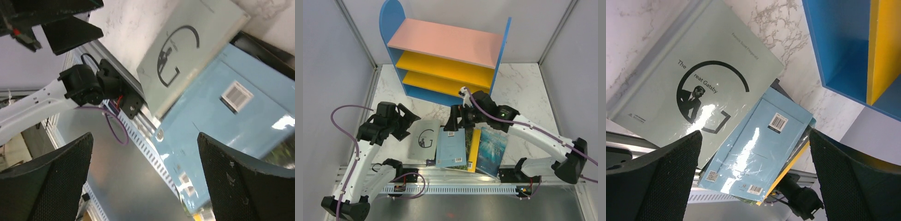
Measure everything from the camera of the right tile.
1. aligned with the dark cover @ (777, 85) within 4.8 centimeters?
No
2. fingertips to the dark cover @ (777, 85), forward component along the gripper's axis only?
I'd say 18.0 centimeters.
